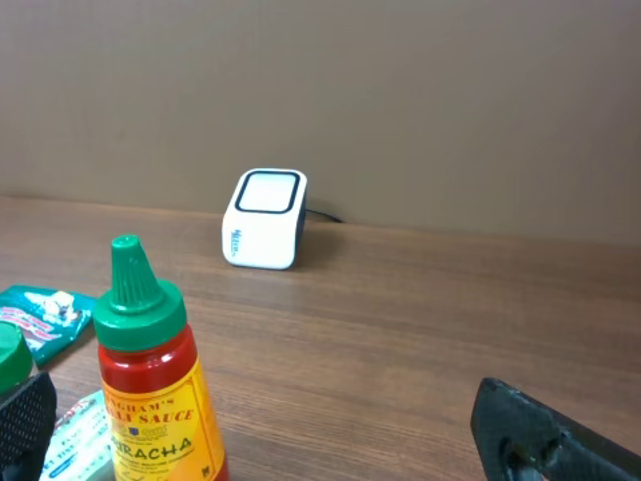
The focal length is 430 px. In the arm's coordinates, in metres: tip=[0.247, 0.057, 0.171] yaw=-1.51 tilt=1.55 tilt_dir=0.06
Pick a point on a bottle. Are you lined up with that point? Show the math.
Bottle: pixel (168, 446)
Where the gripper would land, going straight down: below the image
Offset right in the image ≈ -0.048 m
Offset up in the image ≈ 0.068 m
Image right, in the arm's axes = (cos(yaw), sin(yaw)) = (cos(-1.51), sin(-1.51)) = (0.061, -0.998)
Image up, in the arm's axes = (-sin(yaw), cos(yaw)) = (0.998, 0.061)
Move = offset right * image right + offset up * image up = -0.048 * (0.061, -0.998) + 0.068 * (0.998, 0.061) = (0.065, 0.052) m
New position = tip + move = (0.247, 0.057) + (0.065, 0.052) = (0.312, 0.109) m
Distance to move = sqrt(0.065^2 + 0.052^2) = 0.083 m
Lined up (within 0.02 m)? 0.083 >= 0.02, so no
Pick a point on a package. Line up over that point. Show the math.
Package: pixel (76, 461)
Where the gripper would land, going straight down: below the image
Offset right in the image ≈ -0.116 m
Offset up in the image ≈ 0.101 m
Image right, in the arm's axes = (cos(yaw), sin(yaw)) = (cos(-1.51), sin(-1.51)) = (0.061, -0.998)
Image up, in the arm's axes = (-sin(yaw), cos(yaw)) = (0.998, 0.061)
Move = offset right * image right + offset up * image up = -0.116 * (0.061, -0.998) + 0.101 * (0.998, 0.061) = (0.094, 0.122) m
New position = tip + move = (0.247, 0.057) + (0.094, 0.122) = (0.341, 0.179) m
Distance to move = sqrt(0.094^2 + 0.122^2) = 0.154 m
Lined up already (within 0.02 m)? 0.154 >= 0.02, so no
